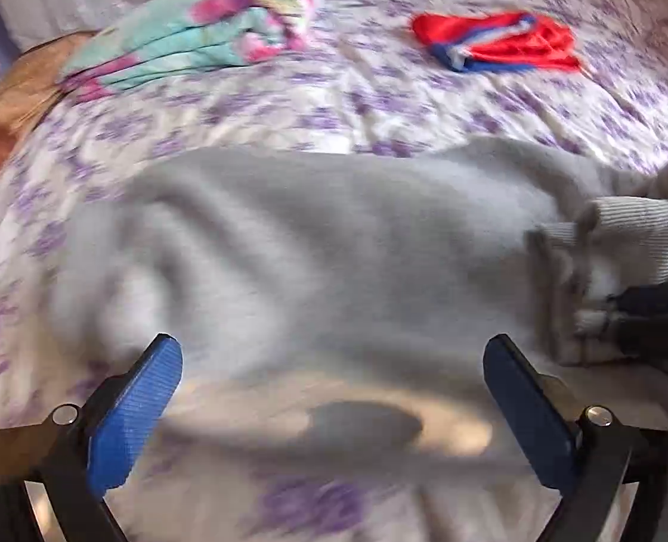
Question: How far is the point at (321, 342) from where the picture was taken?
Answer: roughly 6.1 inches

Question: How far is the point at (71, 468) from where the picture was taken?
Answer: roughly 2.0 inches

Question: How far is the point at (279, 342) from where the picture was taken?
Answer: roughly 6.0 inches

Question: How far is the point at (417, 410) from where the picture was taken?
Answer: roughly 5.4 inches

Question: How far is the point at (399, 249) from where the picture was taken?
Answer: roughly 6.6 inches

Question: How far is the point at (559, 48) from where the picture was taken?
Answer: roughly 14.8 inches

